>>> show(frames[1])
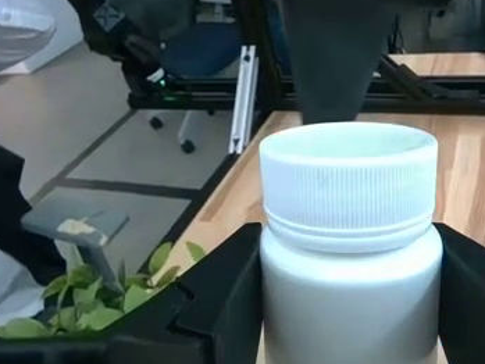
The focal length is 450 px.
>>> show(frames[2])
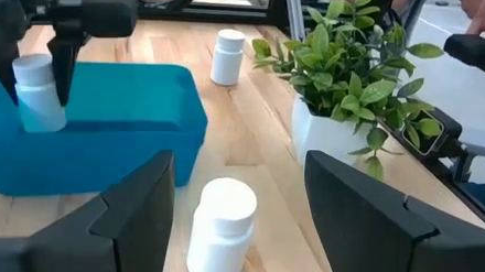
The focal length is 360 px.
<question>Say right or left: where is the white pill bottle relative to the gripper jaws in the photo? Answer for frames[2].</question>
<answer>left</answer>
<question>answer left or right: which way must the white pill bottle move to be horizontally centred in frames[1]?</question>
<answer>left</answer>
